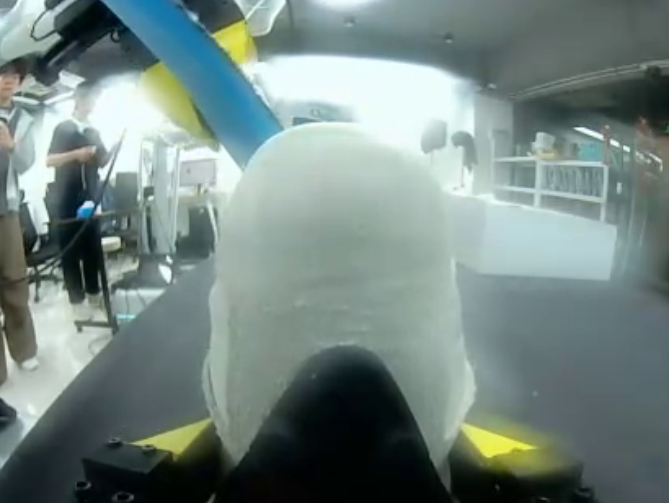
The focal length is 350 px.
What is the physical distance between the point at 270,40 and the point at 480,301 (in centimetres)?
514.9

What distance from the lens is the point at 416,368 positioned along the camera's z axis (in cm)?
7.8

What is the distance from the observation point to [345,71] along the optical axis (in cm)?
446.9

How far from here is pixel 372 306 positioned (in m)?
0.08

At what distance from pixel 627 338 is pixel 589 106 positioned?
5189mm

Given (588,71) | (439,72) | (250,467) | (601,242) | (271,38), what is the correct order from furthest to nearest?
(439,72) → (271,38) → (588,71) → (601,242) → (250,467)

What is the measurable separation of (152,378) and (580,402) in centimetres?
25.6

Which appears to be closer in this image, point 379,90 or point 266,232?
point 266,232

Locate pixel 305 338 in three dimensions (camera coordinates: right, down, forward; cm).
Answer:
(-0.7, 2.0, 7.7)

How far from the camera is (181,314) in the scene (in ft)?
0.91

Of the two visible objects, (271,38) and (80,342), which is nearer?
(80,342)

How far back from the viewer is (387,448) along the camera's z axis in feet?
0.22

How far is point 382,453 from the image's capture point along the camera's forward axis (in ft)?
0.22

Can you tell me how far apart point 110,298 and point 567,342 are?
208.6 centimetres

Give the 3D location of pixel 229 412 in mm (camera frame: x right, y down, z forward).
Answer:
(-27, 40, 78)

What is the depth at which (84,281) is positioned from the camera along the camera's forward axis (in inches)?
79.52

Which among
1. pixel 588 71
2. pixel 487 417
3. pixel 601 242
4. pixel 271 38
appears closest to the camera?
pixel 487 417

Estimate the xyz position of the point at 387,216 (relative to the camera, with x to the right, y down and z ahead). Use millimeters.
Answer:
(13, -9, 82)

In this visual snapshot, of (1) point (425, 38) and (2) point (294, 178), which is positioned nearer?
(2) point (294, 178)

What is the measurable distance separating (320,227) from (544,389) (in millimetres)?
179

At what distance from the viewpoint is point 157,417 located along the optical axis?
14.0cm

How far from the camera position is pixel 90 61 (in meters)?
3.59

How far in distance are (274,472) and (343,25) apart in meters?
5.31
